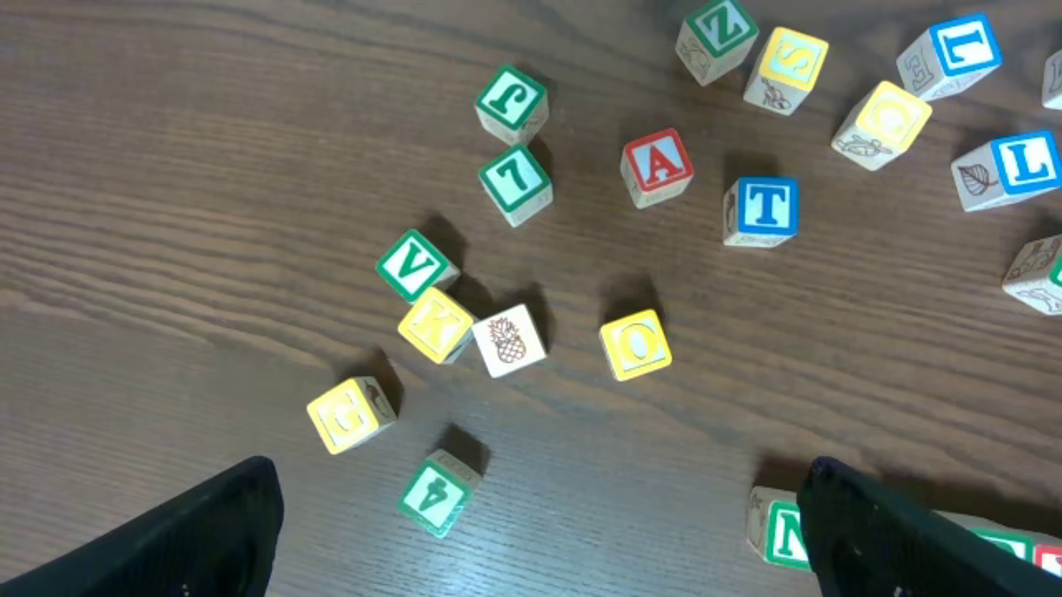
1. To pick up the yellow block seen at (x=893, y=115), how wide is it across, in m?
I'd say 0.03 m.
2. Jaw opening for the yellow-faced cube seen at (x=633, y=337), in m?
Approximately 0.03 m.
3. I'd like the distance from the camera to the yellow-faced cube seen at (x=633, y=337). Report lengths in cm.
About 27 cm.
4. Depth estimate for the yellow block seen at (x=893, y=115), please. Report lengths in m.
Approximately 0.28 m.
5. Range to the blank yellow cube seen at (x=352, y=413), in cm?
It's about 28 cm away.
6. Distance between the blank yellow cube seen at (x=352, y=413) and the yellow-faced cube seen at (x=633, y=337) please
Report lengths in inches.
I'd say 6 in.
